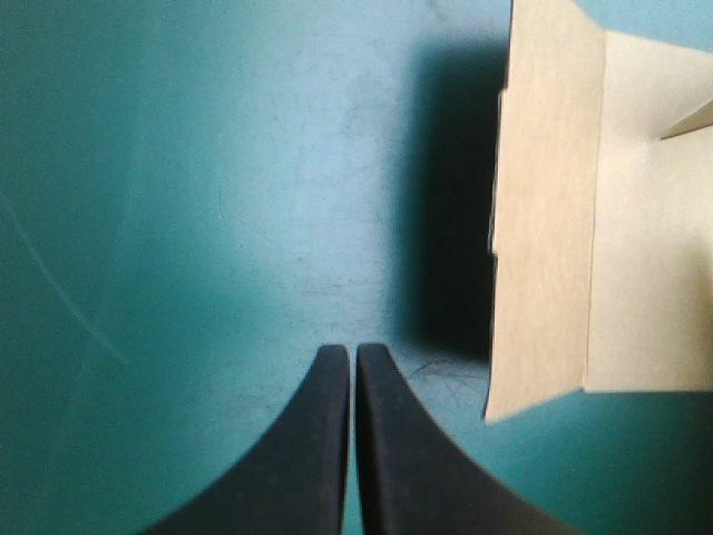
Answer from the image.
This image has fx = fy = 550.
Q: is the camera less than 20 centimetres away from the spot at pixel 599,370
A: No.
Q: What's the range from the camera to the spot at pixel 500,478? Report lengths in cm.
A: 27.0 centimetres.
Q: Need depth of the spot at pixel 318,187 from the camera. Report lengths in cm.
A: 24.5 centimetres.
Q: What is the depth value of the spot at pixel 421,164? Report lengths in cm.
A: 25.7 centimetres.
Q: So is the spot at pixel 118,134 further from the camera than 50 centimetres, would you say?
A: No.
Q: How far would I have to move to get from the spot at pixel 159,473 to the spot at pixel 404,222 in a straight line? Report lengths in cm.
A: 15.0 centimetres.
